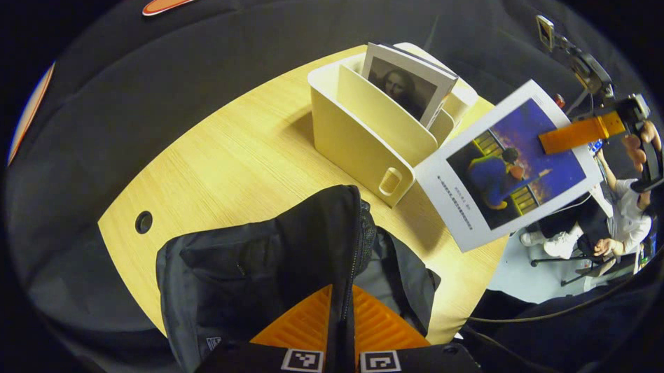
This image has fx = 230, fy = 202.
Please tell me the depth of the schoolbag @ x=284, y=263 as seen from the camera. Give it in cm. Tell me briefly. Maybe 32.9cm.
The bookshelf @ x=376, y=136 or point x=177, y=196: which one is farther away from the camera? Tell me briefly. Point x=177, y=196 is further away.
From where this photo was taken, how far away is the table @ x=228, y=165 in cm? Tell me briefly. Somewhere near 48.2cm.
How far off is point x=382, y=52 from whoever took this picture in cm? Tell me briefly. Roughly 31.8cm.
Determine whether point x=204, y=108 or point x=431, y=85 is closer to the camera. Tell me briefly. The closer one is point x=431, y=85.
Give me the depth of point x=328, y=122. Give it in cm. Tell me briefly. Point x=328, y=122 sits about 38.5cm away.
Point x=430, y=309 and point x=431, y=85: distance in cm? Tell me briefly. It comes to 43.6cm.
